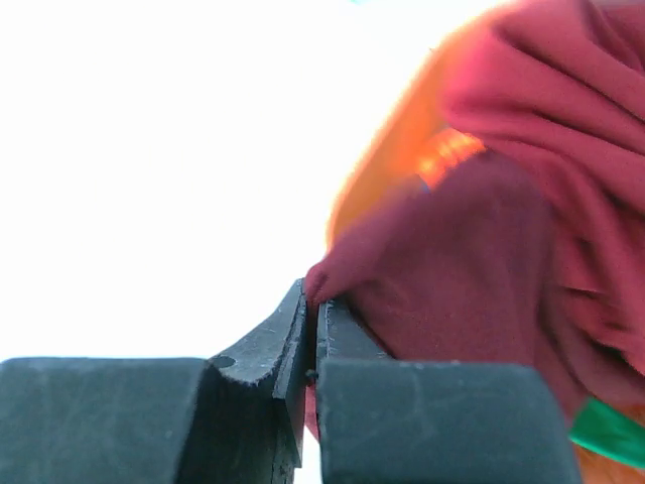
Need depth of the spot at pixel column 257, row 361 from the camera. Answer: 7.5 centimeters.
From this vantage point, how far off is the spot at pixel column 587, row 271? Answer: 19.0 centimeters.
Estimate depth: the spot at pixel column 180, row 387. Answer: 3.2 centimeters.
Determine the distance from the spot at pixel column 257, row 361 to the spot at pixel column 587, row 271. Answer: 18.0 centimeters.
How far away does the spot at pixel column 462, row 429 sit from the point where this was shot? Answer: 3.0 centimeters.
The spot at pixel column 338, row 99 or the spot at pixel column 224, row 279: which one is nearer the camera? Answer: The spot at pixel column 338, row 99.
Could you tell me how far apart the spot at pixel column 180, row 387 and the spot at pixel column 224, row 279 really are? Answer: 64.8 centimeters.
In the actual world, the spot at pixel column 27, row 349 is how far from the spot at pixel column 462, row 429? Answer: 79.7 centimeters.
